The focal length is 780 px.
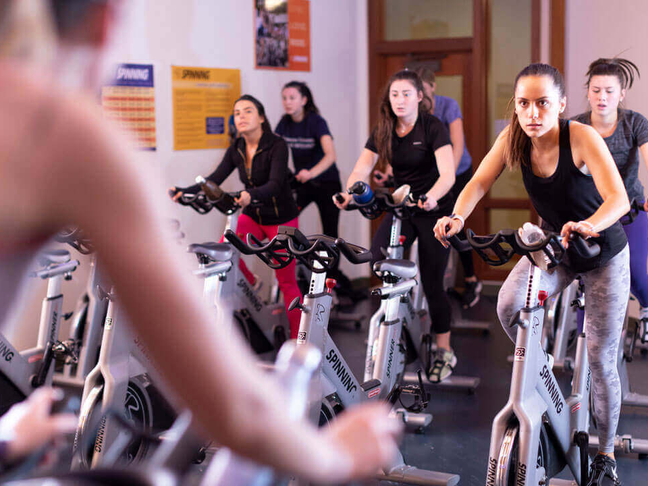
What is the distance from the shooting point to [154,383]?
11.3ft

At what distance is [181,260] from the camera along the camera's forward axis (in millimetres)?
762

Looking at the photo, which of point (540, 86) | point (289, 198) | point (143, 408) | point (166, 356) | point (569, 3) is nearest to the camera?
point (166, 356)

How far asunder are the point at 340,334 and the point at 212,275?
7.86 ft

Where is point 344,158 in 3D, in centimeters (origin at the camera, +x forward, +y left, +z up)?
(728, -19, 79)

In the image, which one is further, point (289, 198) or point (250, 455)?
point (289, 198)

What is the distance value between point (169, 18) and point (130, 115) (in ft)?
2.61

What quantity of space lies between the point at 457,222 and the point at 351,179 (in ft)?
4.98

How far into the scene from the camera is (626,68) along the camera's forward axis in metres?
4.34

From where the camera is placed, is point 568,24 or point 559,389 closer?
point 559,389

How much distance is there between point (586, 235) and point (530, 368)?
0.53 meters

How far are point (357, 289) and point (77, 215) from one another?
633cm

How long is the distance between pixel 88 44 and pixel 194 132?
5.27m

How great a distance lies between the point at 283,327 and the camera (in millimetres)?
5033

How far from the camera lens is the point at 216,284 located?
12.1 ft

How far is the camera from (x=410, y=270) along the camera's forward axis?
3.52 meters

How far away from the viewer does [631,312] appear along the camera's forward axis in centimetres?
585

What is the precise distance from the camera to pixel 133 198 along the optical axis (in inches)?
28.2

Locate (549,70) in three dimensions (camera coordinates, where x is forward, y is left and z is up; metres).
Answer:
(2.94, -0.84, 0.65)

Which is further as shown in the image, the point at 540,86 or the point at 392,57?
the point at 392,57

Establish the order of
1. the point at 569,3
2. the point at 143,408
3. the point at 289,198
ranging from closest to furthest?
1. the point at 143,408
2. the point at 289,198
3. the point at 569,3

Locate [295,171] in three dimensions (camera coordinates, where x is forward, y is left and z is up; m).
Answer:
(6.41, 0.24, 0.59)

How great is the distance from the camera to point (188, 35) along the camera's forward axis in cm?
580
